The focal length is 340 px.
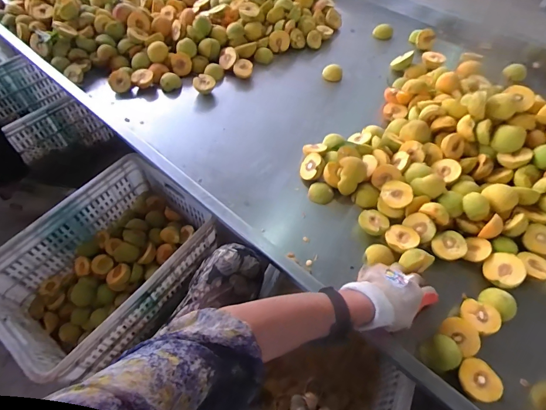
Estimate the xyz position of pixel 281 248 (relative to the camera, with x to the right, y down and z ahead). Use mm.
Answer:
(15, 86, 672)

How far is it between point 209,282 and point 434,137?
627 mm

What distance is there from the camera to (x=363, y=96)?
95.8 centimetres

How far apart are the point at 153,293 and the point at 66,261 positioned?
0.387 meters

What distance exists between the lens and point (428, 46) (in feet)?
3.548

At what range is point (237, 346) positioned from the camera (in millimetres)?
360

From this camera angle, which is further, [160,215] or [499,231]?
[160,215]

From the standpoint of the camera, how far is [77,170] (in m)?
1.386

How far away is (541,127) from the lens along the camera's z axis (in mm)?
798

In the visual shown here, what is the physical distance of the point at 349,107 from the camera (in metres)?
0.938

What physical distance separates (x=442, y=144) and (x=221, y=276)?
57.9cm

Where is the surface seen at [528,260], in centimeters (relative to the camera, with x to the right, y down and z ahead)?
(47.7, 10.4, 65.6)

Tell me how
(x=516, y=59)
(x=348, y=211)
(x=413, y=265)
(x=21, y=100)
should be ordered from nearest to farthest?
(x=413, y=265) → (x=348, y=211) → (x=516, y=59) → (x=21, y=100)

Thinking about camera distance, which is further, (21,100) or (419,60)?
(21,100)

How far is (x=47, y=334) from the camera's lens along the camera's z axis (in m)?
0.934

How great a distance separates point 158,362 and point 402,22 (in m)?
1.318

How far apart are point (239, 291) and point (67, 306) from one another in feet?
2.378

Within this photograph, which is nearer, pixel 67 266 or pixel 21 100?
pixel 67 266

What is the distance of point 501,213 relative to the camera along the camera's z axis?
2.280ft

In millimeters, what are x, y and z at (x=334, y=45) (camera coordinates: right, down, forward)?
(198, -515, 1102)

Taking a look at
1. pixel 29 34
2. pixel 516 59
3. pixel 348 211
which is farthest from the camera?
pixel 516 59

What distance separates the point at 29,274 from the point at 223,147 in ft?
2.180

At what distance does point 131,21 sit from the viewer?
982 millimetres
